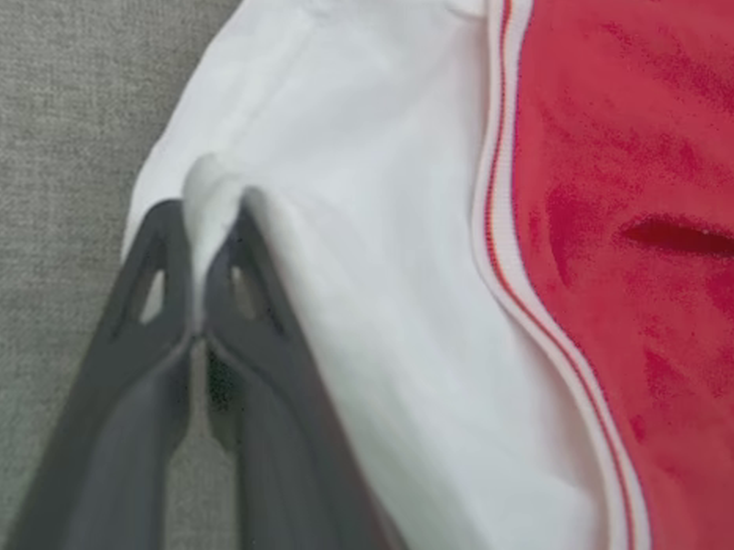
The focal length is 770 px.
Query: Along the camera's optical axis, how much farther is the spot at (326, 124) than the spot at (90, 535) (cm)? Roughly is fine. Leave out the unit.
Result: 9
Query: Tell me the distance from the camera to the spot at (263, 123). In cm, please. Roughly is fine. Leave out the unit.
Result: 14
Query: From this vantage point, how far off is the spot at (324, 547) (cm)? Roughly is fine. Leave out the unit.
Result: 7
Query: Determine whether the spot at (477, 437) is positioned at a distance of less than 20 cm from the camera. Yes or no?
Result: Yes.
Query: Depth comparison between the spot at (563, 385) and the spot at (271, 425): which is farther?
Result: spot at (563, 385)
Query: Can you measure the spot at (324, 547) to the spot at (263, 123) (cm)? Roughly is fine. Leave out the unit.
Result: 9
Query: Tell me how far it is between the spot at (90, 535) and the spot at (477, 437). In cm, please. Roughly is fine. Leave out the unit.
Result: 11
